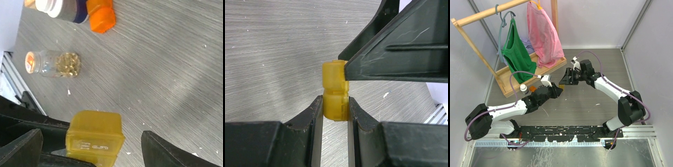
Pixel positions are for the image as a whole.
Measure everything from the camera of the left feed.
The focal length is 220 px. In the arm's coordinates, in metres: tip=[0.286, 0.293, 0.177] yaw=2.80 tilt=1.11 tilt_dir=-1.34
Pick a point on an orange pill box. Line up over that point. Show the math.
Orange pill box: at (102, 11)
Where the gripper would land: (95, 134)
Offset right in the image ≈ -0.135 m (measured parallel to the ground, though from here the point appears right of the landing spot)
Offset up in the image ≈ 0.167 m
Image right, in the arm's axes = (cos(yaw), sin(yaw)) = (cos(2.80), sin(2.80)) = (-0.942, 0.335)
Image up, in the arm's axes = (-sin(yaw), cos(yaw)) = (-0.335, -0.942)
Move = offset right × image right + offset up × image up = -0.135 × (-0.942, 0.335) + 0.167 × (-0.335, -0.942) = (0.071, -0.203) m
Target = tip + move = (0.286, 0.293) + (0.071, -0.203) = (0.357, 0.090) m
Distance to move = √(0.071² + (-0.203)²) = 0.215 m
Already lined up (within 0.02 m)? 0.215 ≥ 0.02, so no
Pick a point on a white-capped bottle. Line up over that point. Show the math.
White-capped bottle: at (61, 3)
Where the gripper would land: (95, 134)
Offset right in the image ≈ -0.185 m
Offset up in the image ≈ 0.186 m
Image right, in the arm's axes = (cos(yaw), sin(yaw)) = (cos(2.80), sin(2.80)) = (-0.942, 0.335)
Image up, in the arm's axes = (-sin(yaw), cos(yaw)) = (-0.335, -0.942)
Move = offset right × image right + offset up × image up = -0.185 × (-0.942, 0.335) + 0.186 × (-0.335, -0.942) = (0.112, -0.237) m
Target = tip + move = (0.286, 0.293) + (0.112, -0.237) = (0.398, 0.056) m
Distance to move = √(0.112² + (-0.237)²) = 0.262 m
Already lined up (within 0.02 m)? 0.262 ≥ 0.02, so no
